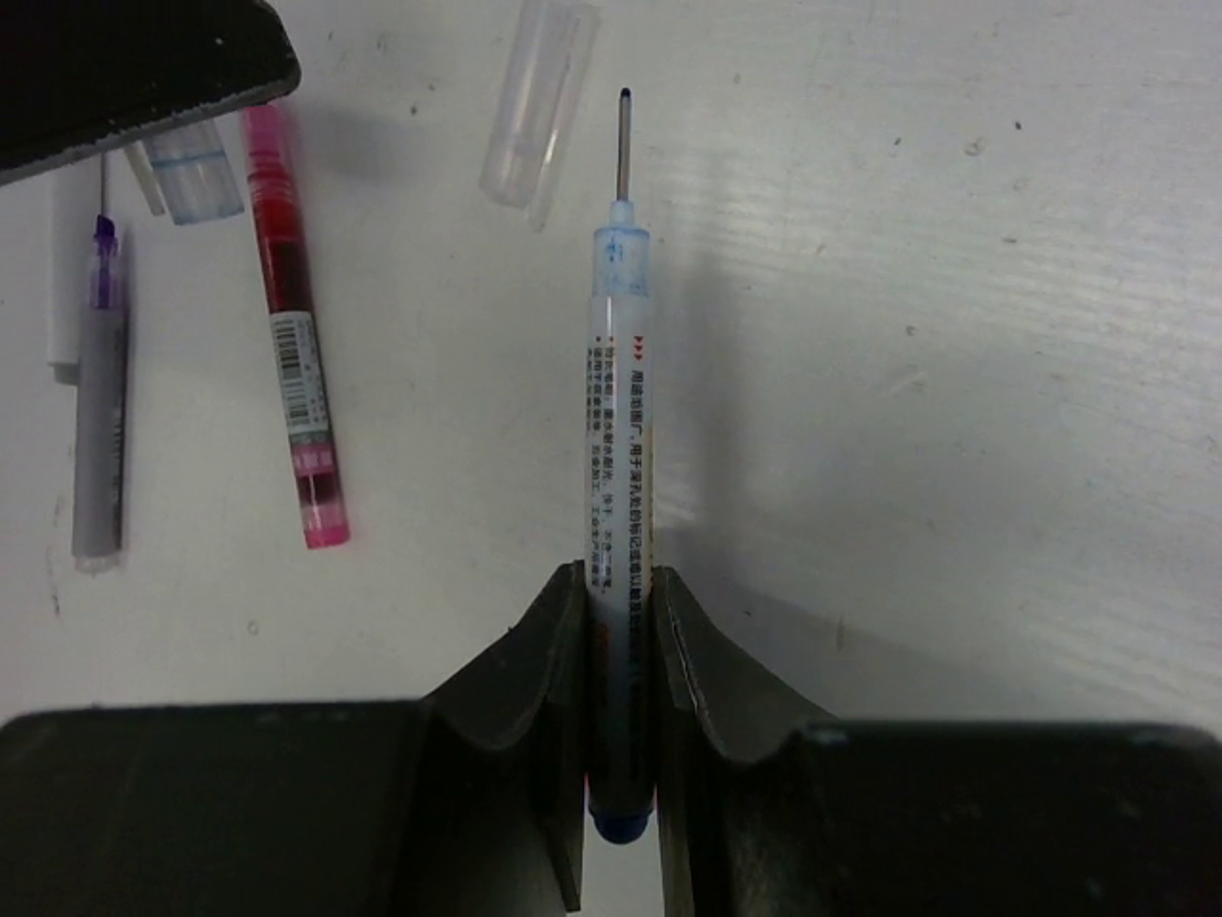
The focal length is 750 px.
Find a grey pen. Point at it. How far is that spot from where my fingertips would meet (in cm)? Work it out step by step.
Where the fingertips would meet: at (619, 561), depth: about 14.9 cm
Grey pen: at (104, 323), depth: about 21.3 cm
Ahead = object depth - fingertip depth = 21.3 - 14.9 = 6.4 cm
Right of the fingertips: about -14.8 cm
Down from the fingertips: about -6.0 cm
Straight-line distance = sqrt(ahead^2 + right^2 + down^2) = sqrt(6.4^2 + (-14.8)^2 + (-6.0)^2) = 17.2 cm
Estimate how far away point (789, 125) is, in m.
0.134
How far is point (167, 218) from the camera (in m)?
0.205
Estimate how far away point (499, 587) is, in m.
0.171
